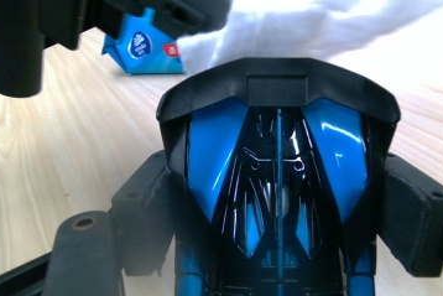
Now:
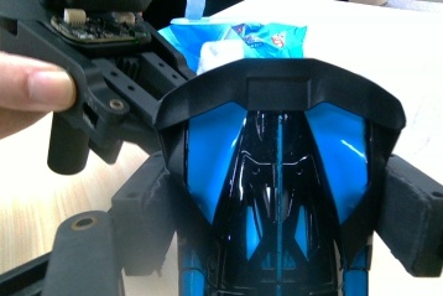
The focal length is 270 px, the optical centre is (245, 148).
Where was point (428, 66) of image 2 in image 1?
[418, 39]
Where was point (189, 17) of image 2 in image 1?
out of view
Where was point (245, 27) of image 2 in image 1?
out of view
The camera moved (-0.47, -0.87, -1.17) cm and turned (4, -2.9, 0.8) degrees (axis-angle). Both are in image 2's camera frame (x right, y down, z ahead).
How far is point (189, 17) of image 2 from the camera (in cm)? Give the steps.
In image 1: out of view, so can't triangulate
Estimated depth ≈ 31.7 cm
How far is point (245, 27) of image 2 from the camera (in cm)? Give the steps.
In image 1: out of view, so can't triangulate
Estimated depth ≈ 29.1 cm
